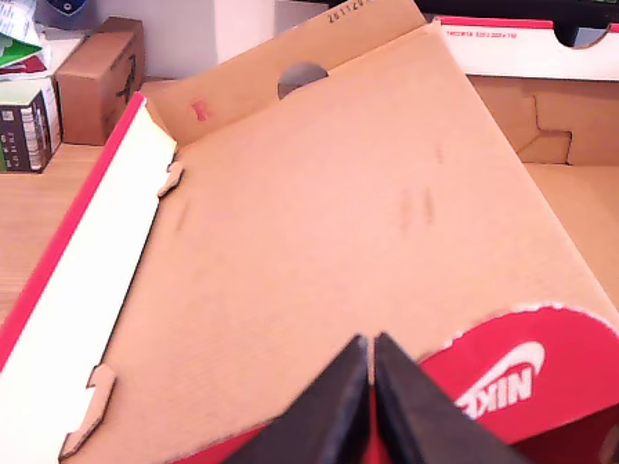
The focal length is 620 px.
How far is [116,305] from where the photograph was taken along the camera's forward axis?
304 mm

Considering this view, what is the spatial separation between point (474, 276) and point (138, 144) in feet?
0.872

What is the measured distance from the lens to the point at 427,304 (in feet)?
0.675

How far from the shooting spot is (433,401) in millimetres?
99

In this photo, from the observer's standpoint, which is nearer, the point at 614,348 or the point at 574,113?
the point at 614,348

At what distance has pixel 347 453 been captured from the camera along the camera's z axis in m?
0.096

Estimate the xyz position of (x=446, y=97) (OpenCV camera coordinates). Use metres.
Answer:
(0.071, -0.070, 0.318)

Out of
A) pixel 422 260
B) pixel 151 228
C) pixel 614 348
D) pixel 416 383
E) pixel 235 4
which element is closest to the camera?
pixel 416 383

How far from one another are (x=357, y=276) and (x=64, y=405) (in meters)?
0.121

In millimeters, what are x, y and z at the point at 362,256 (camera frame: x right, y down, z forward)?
(21, 10, 246)

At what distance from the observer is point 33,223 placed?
387 millimetres

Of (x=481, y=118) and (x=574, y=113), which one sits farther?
(x=574, y=113)

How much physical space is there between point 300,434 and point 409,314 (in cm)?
12.1

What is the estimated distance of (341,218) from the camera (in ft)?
0.903

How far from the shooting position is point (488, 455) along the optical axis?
0.270 feet

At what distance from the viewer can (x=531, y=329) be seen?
15.5cm

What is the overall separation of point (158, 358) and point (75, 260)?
0.216 feet

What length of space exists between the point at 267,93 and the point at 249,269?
8.07 inches

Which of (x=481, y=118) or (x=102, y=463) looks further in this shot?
(x=481, y=118)

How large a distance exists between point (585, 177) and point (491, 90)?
0.340 feet

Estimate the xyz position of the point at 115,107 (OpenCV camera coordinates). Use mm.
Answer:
(-149, -97, 495)

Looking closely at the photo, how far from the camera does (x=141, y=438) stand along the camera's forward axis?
228mm

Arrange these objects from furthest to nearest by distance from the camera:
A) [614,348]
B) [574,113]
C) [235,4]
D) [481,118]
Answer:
[235,4], [574,113], [481,118], [614,348]
